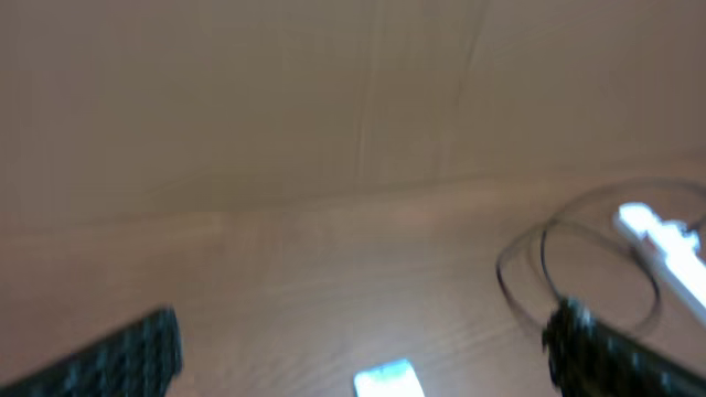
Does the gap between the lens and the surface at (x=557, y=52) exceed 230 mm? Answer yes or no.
Yes.

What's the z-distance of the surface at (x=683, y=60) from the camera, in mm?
572 mm.

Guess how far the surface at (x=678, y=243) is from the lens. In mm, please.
533 mm.

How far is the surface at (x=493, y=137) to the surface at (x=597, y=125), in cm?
20.7 cm.

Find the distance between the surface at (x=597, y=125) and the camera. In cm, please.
63.9 cm.

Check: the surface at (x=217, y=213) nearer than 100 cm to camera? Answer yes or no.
Yes.

